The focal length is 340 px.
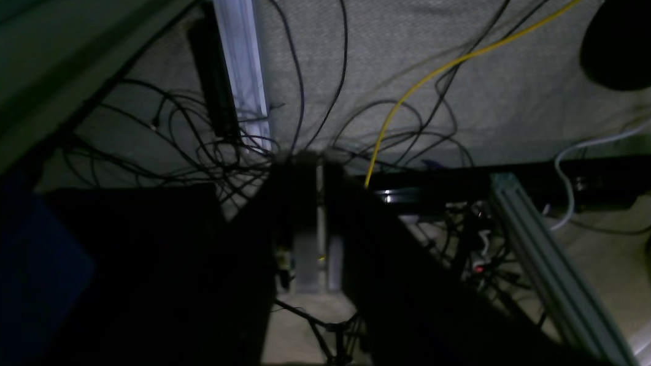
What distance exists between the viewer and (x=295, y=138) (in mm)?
720

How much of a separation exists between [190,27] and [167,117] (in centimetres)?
19.9

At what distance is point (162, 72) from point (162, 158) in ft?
0.701

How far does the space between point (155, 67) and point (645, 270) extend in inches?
57.88

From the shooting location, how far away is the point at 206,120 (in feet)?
2.259

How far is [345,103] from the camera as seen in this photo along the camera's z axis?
0.667 meters

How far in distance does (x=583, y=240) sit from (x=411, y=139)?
648 mm

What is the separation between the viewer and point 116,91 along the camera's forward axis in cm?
63.7

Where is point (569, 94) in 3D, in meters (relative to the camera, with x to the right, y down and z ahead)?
(0.477, -0.174, 0.669)

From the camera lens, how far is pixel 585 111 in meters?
0.697

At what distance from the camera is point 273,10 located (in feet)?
1.778

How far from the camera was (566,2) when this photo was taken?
0.550 meters

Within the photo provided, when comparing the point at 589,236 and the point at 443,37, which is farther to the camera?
the point at 589,236

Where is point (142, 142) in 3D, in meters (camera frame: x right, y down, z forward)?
(-0.398, -0.087, 0.720)

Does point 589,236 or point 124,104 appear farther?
point 589,236

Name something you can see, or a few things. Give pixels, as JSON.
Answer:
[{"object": "yellow cable", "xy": [445, 67]}]

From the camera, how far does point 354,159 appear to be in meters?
0.766
